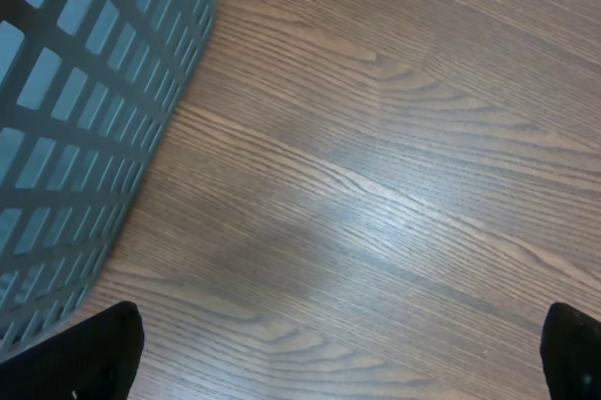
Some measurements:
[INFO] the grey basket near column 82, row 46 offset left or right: Left: 119 millimetres
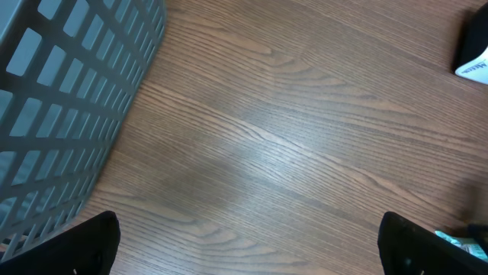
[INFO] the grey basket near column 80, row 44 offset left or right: Left: 119 millimetres
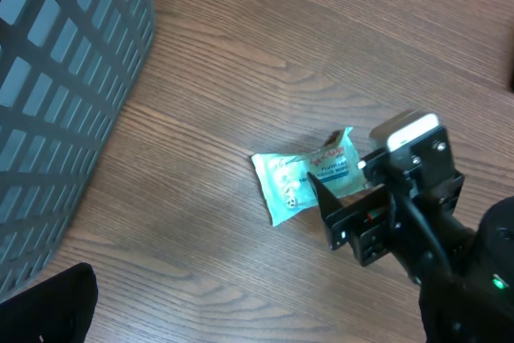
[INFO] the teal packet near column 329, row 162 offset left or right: Right: 87 millimetres
